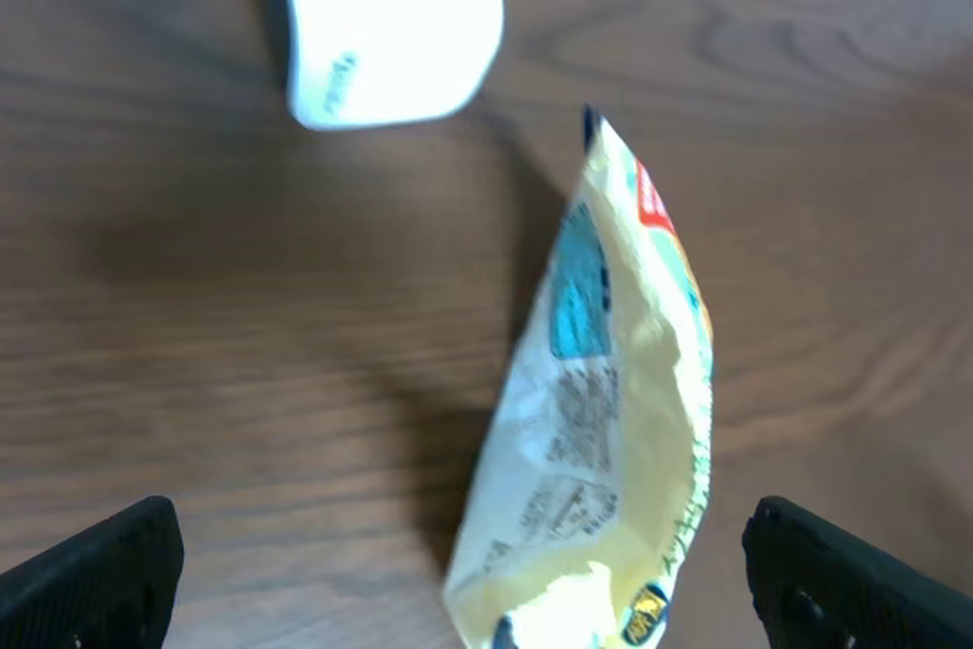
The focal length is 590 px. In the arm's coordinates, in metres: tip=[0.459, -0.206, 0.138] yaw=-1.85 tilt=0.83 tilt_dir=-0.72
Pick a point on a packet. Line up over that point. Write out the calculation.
Packet: at (591, 480)
Spot straight below the gripper: (294, 508)
Offset right in the image: about 0.086 m
Offset up in the image: about 0.010 m
Image right, in the arm's axes = (cos(yaw), sin(yaw)) = (cos(-1.85), sin(-1.85)) = (-0.276, -0.961)
Image up, in the arm's axes = (-sin(yaw), cos(yaw)) = (0.961, -0.276)
Move = offset right * image right + offset up * image up = 0.086 * (-0.276, -0.961) + 0.010 * (0.961, -0.276) = (-0.014, -0.085) m
Goal = tip + move = (0.459, -0.206) + (-0.014, -0.085) = (0.445, -0.291) m
Length of the move = sqrt((-0.014)^2 + (-0.085)^2) = 0.086 m
Lined up to begin with (within 0.02 m)? 0.086 >= 0.02, so no
